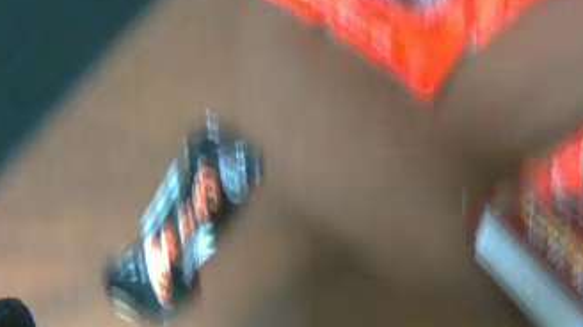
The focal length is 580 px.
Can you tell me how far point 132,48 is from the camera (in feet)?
0.970

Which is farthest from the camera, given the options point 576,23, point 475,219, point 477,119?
point 576,23

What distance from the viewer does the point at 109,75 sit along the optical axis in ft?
0.947

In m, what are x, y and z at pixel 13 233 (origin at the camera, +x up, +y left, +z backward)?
(-0.030, 0.119, -0.252)

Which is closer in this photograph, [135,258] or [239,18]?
[135,258]

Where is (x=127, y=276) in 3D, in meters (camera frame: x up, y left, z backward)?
(-0.041, 0.060, -0.216)

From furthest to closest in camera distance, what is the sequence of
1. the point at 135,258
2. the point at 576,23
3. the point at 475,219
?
the point at 576,23 → the point at 475,219 → the point at 135,258

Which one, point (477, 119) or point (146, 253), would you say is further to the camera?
point (477, 119)

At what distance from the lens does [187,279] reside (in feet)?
0.747

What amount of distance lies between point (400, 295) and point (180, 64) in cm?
15.4

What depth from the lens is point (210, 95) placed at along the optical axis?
11.00 inches

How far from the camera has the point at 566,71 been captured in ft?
0.901

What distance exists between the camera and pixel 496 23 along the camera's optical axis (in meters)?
0.283

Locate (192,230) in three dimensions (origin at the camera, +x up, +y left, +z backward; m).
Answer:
(-0.025, 0.037, -0.225)

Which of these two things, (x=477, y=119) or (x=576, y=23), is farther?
(x=576, y=23)

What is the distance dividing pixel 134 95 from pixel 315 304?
0.439 feet

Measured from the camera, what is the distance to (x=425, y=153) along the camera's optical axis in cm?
25.8

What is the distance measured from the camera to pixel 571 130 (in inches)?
10.21

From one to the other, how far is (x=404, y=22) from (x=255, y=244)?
0.388 ft

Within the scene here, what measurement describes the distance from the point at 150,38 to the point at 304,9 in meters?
0.082

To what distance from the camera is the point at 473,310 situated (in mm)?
226

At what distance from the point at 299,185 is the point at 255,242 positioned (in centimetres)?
3.2

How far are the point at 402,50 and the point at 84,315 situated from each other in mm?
172
